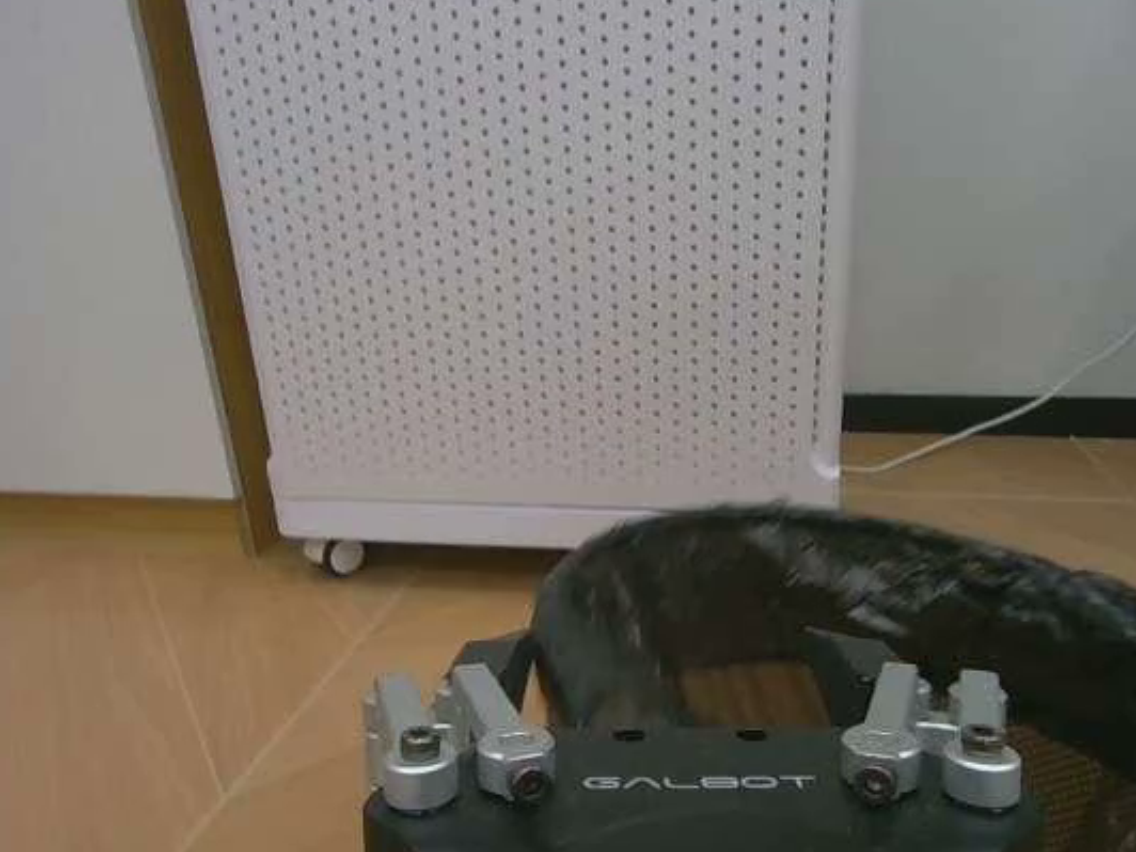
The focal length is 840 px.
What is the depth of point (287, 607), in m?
0.82
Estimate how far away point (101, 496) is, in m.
0.94
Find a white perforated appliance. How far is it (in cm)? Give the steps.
Location: (537, 174)
Edges: (233, 242), (848, 242)
Size in pixels = 848 - 233 = 615 px
Real size ≈ 53.5 cm
Distance from the camera = focal length × real size / size in pixels = 840 × 53.5 / 615 = 73.1 cm
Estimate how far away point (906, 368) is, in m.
1.21
